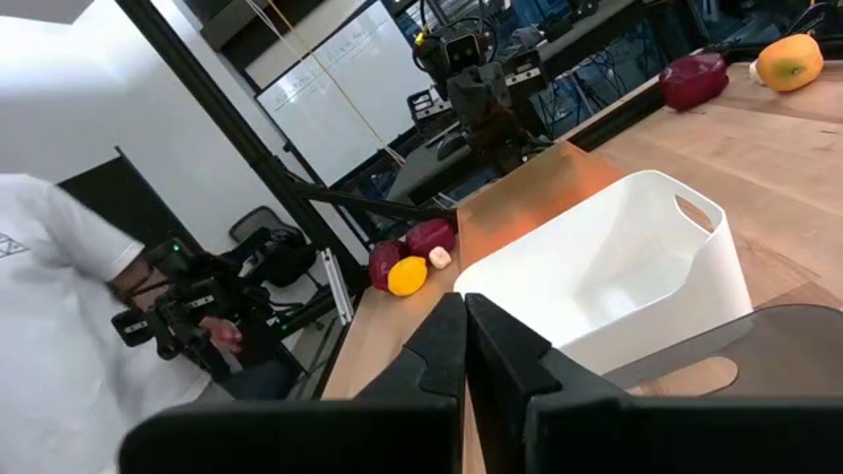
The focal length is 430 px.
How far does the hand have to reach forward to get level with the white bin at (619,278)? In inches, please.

Something like 10.1 in.

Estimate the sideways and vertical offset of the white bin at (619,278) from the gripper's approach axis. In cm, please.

The gripper should go 16.0 cm to the right and 11.5 cm down.

